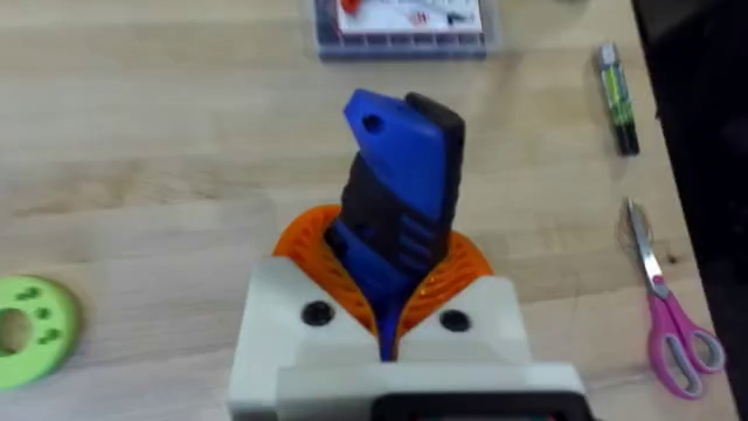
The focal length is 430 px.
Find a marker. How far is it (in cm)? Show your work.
Location: (618, 98)
Endpoints: (603, 44), (630, 154)
Span in the image = √((630 - 603)² + (154 - 44)²) = 113 px
Real span ≈ 13.4 cm
Distance = focal length × real span / span in the image = 430 × 13.4 / 113 = 51.0 cm
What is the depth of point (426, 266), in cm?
14.8
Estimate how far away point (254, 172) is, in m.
0.41
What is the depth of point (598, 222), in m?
0.46
